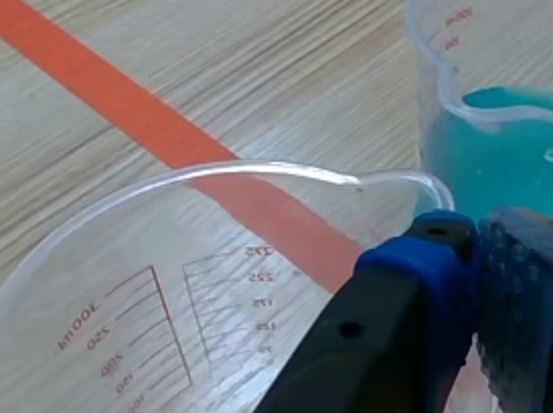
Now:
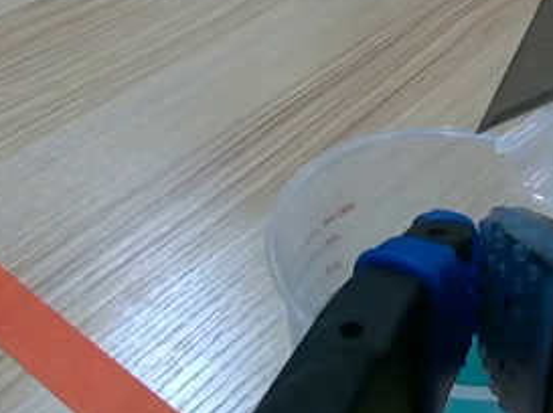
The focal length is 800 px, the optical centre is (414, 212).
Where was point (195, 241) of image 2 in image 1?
[315, 74]
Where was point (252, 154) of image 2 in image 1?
[362, 4]
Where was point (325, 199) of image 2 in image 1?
out of view
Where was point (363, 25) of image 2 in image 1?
out of view
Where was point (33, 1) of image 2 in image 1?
out of view
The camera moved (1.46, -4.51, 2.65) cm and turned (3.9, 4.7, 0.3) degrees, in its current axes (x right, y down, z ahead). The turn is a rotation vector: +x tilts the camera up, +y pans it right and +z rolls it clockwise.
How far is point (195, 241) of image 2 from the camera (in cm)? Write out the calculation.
Same point in image 1: (315, 74)
Lens distortion: small
Without the rotation = (315, 74) rotated by (-3.9, -4.7, -0.3) degrees = (248, 129)
Parallax in y = 129 − 241 = -112 px
Pixels from centre = 129 − 212 = -83 px
Depth = (focal length × move down − pixels from centre × move ahead) ÷ parallax = (800 × (-4.51) − (-83) × 2.65) ÷ (-112) = (-3608 − (-219.95)) ÷ (-112) = -3388.05 ÷ (-112) = 30.3 cm
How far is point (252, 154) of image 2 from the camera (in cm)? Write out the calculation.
Same point in image 1: (362, 4)
Lens distortion: small
Without the rotation = (362, 4) rotated by (-3.9, -4.7, -0.3) degrees = (296, 60)
Parallax in y = 60 − 154 = -94 px
Pixels from centre = 60 − 212 = -152 px
Depth = (focal length × move down − pixels from centre × move ahead) ÷ parallax = (800 × (-4.51) − (-152) × 2.65) ÷ (-94) = (-3608 − (-402.8)) ÷ (-94) = -3205.2 ÷ (-94) = 34.1 cm
